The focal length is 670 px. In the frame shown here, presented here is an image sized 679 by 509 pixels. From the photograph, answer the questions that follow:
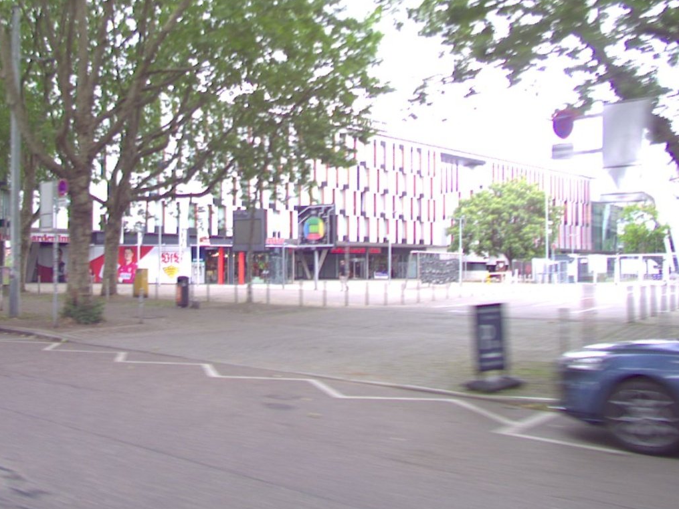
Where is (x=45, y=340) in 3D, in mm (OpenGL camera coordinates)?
(-6602, -1904, -14238)

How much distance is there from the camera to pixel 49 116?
24.7 metres

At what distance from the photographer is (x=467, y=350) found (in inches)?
526

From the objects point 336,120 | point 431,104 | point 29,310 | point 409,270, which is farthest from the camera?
point 409,270

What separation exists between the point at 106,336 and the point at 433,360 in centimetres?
760

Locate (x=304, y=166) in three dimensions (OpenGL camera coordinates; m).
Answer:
(-1.51, 3.57, -28.07)

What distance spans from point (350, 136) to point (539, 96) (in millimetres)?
6301

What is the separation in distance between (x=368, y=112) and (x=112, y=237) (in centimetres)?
1167

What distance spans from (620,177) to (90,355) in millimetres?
8884

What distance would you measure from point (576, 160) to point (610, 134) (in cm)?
240

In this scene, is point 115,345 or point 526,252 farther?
point 526,252

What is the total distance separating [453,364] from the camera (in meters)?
11.7

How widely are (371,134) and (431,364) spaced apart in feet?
45.7

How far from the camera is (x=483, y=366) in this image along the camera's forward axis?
11357 millimetres

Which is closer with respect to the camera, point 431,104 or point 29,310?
point 431,104

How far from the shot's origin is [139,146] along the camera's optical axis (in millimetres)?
26752

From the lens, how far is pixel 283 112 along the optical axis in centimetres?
2809

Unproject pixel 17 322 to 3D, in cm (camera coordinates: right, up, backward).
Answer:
(-910, -188, -1775)

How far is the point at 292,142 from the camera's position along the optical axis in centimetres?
2799

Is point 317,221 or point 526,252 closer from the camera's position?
point 317,221

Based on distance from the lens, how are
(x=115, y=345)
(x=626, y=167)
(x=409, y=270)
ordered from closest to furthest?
(x=626, y=167) < (x=115, y=345) < (x=409, y=270)

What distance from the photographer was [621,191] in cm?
898

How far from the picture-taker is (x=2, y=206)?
51.7 m
